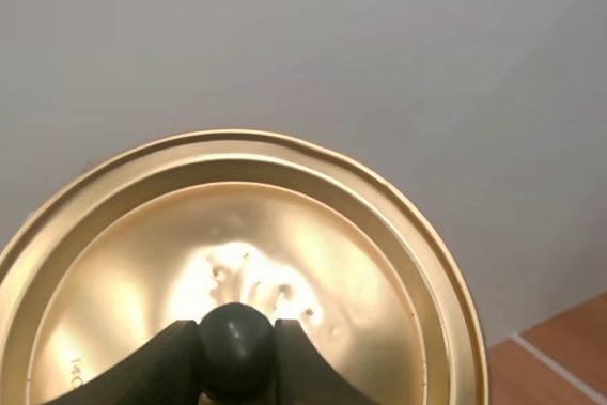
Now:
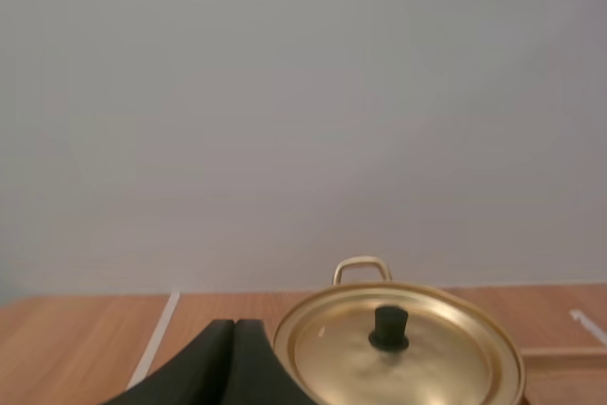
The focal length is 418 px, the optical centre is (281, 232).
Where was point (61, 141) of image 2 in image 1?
out of view
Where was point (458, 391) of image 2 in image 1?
out of view
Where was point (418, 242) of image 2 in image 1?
hidden
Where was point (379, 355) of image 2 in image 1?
out of view
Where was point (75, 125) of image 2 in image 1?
out of view
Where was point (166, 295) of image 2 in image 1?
out of view
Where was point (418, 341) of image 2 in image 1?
out of view
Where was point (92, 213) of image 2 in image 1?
out of view
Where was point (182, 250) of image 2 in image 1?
out of view
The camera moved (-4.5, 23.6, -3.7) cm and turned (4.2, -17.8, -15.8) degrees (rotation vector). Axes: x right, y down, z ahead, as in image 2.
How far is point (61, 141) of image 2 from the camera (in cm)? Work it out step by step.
Match in image 1: out of view, so can't triangulate
Depth: about 43.8 cm
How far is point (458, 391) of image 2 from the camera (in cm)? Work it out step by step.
Match in image 1: out of view, so can't triangulate
Depth: about 25.1 cm
